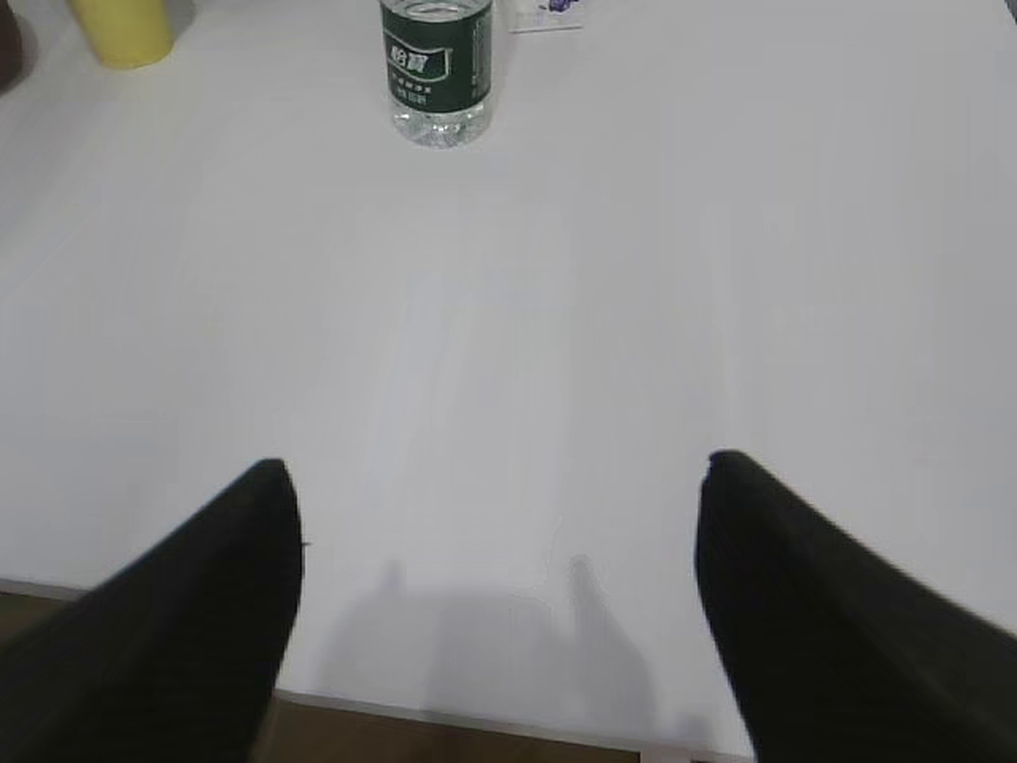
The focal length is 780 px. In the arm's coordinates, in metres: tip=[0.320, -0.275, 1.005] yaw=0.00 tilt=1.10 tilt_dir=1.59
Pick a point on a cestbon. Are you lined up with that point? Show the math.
Cestbon: at (437, 70)
Going straight down, the gripper lands at: (519, 758)
Offset right in the image: about -0.032 m
Offset up in the image: about 0.300 m
Image right, in the arm's axes = (cos(yaw), sin(yaw)) = (cos(0.00), sin(0.00)) = (1.000, 0.000)
Image up, in the arm's axes = (-sin(yaw), cos(yaw)) = (0.000, 1.000)
Move = offset right * image right + offset up * image up = -0.032 * (1.000, 0.000) + 0.300 * (0.000, 1.000) = (-0.032, 0.300) m
Goal = tip + move = (0.320, -0.275) + (-0.032, 0.300) = (0.288, 0.025) m
Length of the move = sqrt((-0.032)^2 + 0.300^2) = 0.302 m
Lined up (within 0.02 m)? 0.302 >= 0.02, so no
